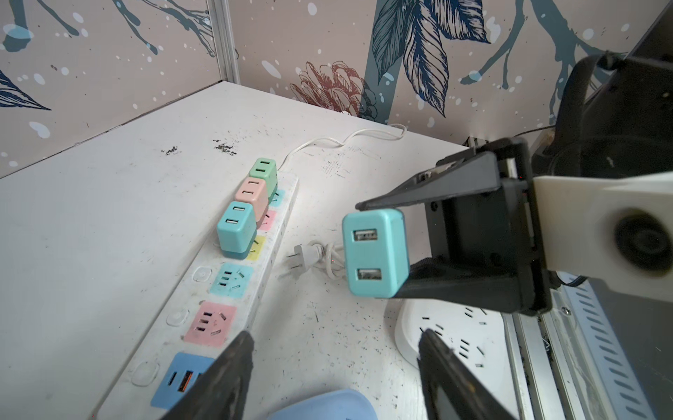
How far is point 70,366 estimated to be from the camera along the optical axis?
20.6 centimetres

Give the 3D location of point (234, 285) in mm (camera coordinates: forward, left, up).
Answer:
(243, 104, -77)

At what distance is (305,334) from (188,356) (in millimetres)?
105

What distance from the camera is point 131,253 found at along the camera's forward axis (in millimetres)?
287

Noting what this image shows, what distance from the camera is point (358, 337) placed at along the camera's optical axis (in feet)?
0.817

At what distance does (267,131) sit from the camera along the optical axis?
526 millimetres

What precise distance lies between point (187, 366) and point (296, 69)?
677 millimetres

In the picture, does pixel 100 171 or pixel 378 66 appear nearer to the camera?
pixel 100 171

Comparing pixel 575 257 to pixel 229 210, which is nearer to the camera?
pixel 575 257

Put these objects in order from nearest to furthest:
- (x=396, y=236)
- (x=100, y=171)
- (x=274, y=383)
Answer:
(x=396, y=236) < (x=274, y=383) < (x=100, y=171)

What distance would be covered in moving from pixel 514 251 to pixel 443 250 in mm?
51

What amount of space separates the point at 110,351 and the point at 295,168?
0.324 m

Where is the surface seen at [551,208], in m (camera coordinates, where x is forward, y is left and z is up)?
(0.133, -0.122, -0.002)

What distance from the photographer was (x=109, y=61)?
46.5 cm

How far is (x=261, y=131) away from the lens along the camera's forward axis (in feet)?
1.718

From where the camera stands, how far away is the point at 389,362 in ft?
0.778

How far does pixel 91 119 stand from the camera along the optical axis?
0.461 m
